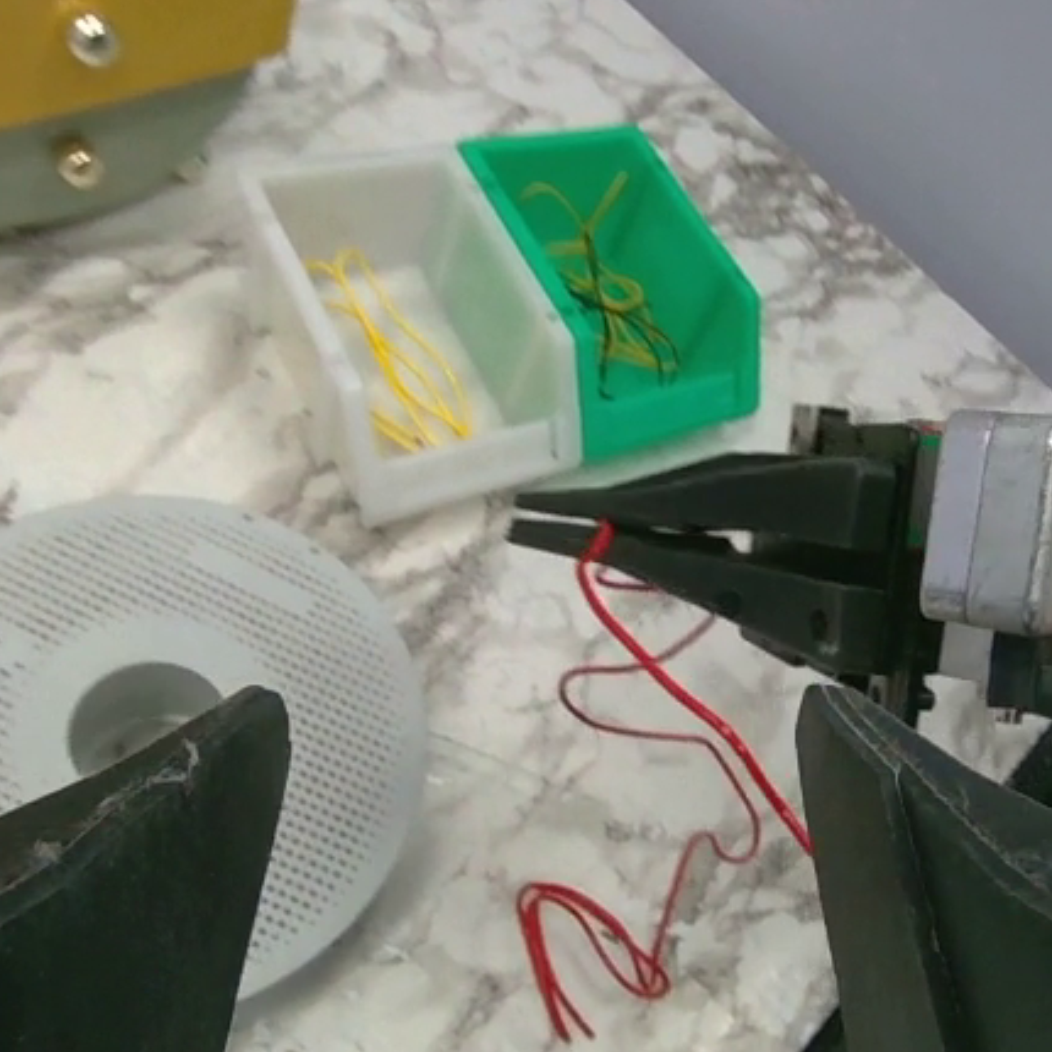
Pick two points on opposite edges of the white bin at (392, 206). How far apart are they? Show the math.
Actual size ≈ 18.3 cm
Edges: (367, 157), (460, 497)
Size in the image = sqrt((460 - 367)^2 + (497 - 157)^2) = 352 px
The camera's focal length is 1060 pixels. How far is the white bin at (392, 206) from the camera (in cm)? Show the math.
Depth = focal length * actual size / size in the image = 1060 * 18.3 / 352 = 55.1 cm
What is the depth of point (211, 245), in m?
0.579
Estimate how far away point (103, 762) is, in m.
0.395
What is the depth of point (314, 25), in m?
0.698
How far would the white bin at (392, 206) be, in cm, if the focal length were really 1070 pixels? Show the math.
Depth = focal length * actual size / size in the image = 1070 * 18.3 / 352 = 55.6 cm
